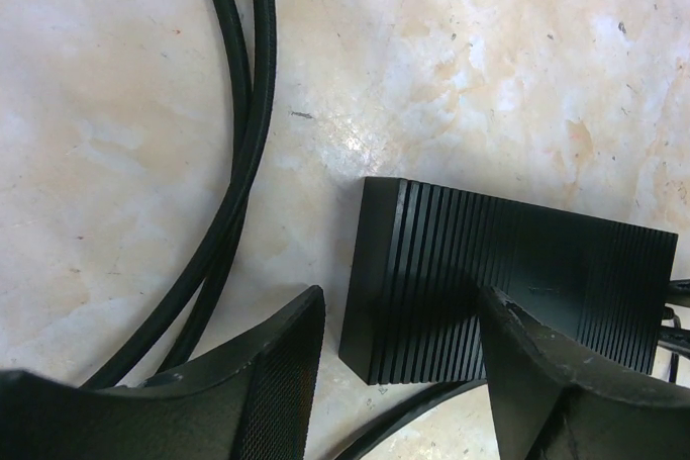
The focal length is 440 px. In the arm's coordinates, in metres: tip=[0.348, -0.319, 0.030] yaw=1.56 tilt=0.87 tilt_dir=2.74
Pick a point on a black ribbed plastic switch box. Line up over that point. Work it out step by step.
Black ribbed plastic switch box: at (449, 241)
Going straight down, the gripper lands at: (401, 298)
Gap right in the picture ≈ 0.013 m
Gap up in the picture ≈ 0.019 m
Picture right, in the arm's axes = (cos(yaw), sin(yaw)) = (cos(1.56), sin(1.56)) = (0.011, 1.000)
Picture up, in the arm's axes = (-sin(yaw), cos(yaw)) = (-1.000, 0.011)
Move = gap right × picture right + gap up × picture up = 0.013 × (0.011, 1.000) + 0.019 × (-1.000, 0.011) = (-0.019, 0.013) m
Goal = tip + move = (0.348, -0.319) + (-0.019, 0.013) = (0.329, -0.306) m
Distance to move = √((-0.019)² + 0.013²) = 0.023 m
Lined up before moving (within 0.02 m)? 0.023 ≥ 0.02, so no
